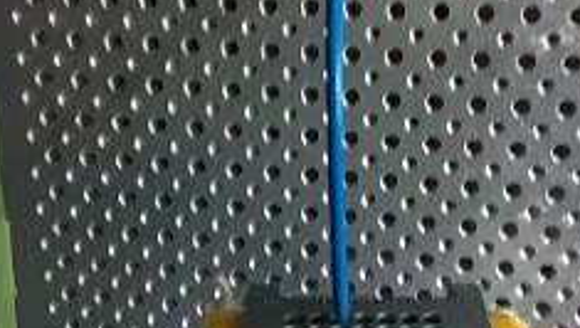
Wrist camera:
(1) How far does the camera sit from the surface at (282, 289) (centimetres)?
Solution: approximately 39.5 cm
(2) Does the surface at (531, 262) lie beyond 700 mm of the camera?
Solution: no
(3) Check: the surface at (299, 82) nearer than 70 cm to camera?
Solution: yes
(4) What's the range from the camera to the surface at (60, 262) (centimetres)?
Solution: approximately 42.9 cm
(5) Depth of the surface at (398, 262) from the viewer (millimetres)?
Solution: approximately 373 mm
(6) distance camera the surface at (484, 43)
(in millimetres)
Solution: approximately 335 mm
